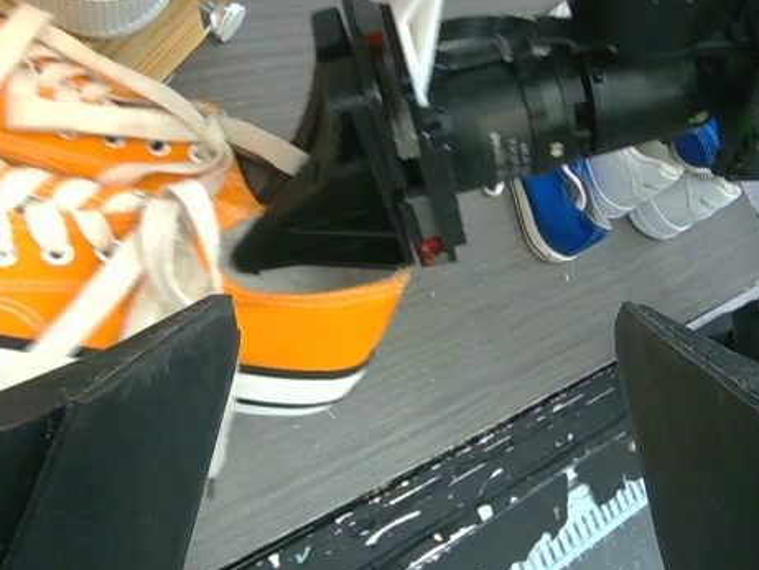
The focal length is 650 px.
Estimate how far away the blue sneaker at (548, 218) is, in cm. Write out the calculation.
True size ≈ 7.5 cm
Edges: (522, 227), (595, 204)
Apparent size = √((595 − 522)² + (227 − 204)²) = 77 px
Distance from the camera = focal length × true size ÷ apparent size = 650 × 7.5 ÷ 77 = 63.3 cm
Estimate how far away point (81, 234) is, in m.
0.223
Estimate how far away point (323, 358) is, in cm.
26.4
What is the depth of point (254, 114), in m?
0.570
